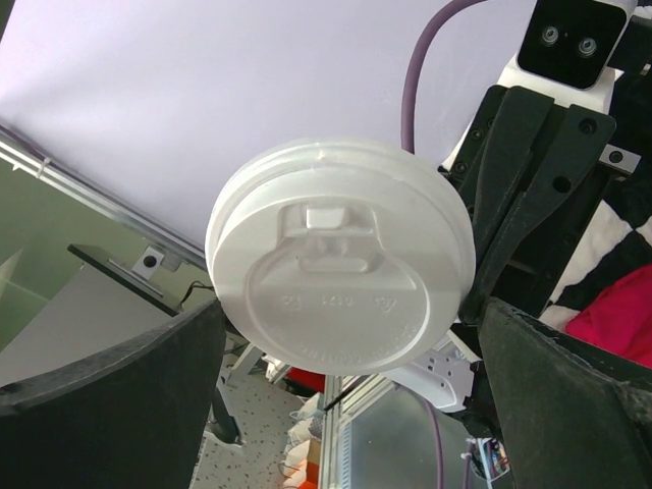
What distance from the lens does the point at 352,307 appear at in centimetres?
13.7

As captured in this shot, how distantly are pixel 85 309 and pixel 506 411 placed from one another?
8.861 feet

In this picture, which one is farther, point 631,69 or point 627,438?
point 631,69

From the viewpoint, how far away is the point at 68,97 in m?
0.742

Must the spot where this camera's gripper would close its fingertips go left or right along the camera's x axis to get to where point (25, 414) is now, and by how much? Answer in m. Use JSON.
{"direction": "left", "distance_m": 0.049}

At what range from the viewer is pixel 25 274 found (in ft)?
9.758

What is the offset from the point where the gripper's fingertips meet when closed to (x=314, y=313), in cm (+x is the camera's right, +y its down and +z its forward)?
(-1.2, 0.2, -0.9)

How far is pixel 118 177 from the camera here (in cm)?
81.4

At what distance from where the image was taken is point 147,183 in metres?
0.816

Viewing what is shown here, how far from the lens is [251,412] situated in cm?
265.9

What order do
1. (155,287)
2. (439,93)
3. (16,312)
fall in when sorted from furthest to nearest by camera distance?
(16,312) → (155,287) → (439,93)

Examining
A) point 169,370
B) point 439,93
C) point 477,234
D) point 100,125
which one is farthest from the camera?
point 100,125

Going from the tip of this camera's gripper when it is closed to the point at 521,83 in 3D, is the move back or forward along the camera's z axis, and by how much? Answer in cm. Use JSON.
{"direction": "forward", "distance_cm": 7.3}

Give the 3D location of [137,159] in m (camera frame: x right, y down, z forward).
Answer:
(-0.329, -0.149, 0.791)

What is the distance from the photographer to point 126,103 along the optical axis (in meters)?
0.740

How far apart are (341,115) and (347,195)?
640 mm

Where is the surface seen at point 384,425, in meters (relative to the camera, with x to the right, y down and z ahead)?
(0.125, 0.383, 0.921)

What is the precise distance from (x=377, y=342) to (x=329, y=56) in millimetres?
619

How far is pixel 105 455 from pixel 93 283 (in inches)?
109.40

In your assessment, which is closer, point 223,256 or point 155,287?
point 223,256

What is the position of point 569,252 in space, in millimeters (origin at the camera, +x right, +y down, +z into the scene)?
(117, 4, 204)

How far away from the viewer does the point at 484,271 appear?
151 millimetres

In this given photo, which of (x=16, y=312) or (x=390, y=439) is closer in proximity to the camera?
(x=390, y=439)

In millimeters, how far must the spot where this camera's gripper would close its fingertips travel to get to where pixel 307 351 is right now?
23

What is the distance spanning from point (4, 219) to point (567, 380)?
11.053 feet

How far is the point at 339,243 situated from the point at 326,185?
17mm

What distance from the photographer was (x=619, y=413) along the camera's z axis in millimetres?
66
